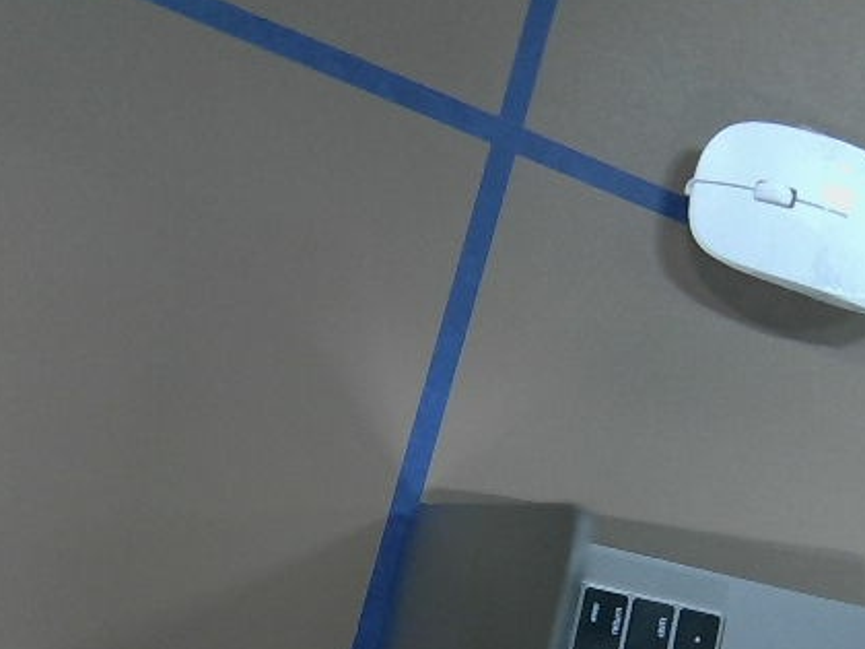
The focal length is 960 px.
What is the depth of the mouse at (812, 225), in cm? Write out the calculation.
True size ≈ 5.9 cm
Opposite edges: (791, 287), (843, 142)
Size in the image = √((843 − 791)² + (287 − 142)²) = 154 px
Depth = focal length × true size ÷ size in the image = 960 × 5.9 ÷ 154 = 36.8 cm
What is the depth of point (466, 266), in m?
0.340
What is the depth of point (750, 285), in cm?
36.9
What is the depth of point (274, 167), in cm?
32.1
